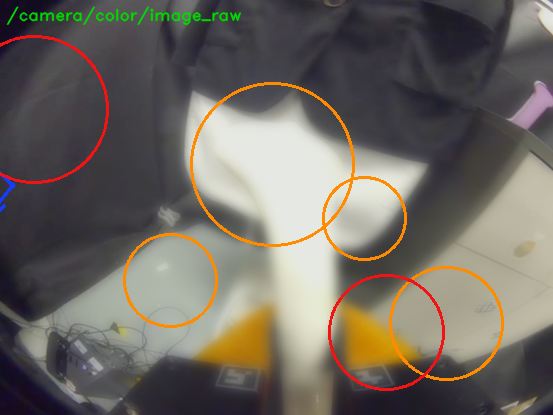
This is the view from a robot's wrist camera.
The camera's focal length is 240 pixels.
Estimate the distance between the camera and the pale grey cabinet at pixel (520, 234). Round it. 15 centimeters
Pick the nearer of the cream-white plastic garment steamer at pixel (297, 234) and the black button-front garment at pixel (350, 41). the cream-white plastic garment steamer
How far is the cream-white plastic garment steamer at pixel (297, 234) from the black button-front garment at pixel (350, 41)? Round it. 20 centimeters
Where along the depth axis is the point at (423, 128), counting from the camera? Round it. 19 centimeters
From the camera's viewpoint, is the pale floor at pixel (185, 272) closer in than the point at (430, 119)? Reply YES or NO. NO
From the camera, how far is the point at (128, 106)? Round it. 74 centimeters
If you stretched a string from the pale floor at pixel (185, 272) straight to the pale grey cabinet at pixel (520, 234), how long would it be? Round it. 130 centimeters
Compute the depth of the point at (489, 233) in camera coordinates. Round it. 17 centimeters
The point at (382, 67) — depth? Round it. 17 centimeters
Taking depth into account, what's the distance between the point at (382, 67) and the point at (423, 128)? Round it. 8 centimeters
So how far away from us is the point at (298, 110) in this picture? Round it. 23 centimeters
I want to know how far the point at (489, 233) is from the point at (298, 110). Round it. 24 centimeters
